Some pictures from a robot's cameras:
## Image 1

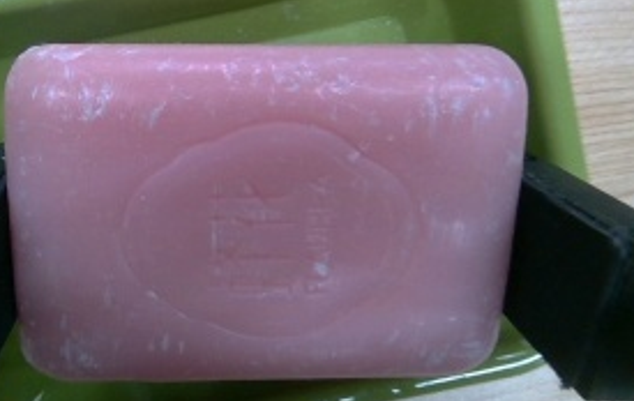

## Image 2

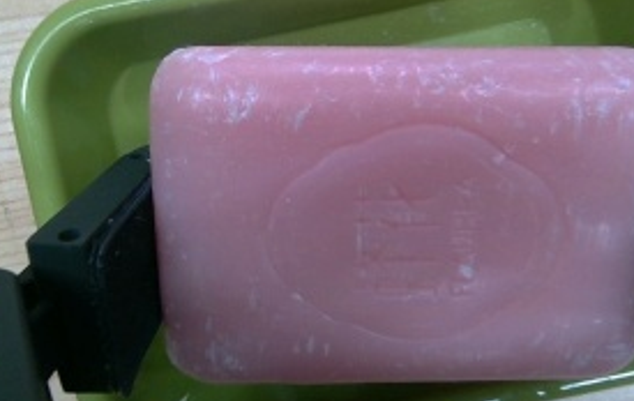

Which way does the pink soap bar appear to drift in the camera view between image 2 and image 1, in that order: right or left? left
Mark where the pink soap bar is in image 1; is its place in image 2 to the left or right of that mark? right
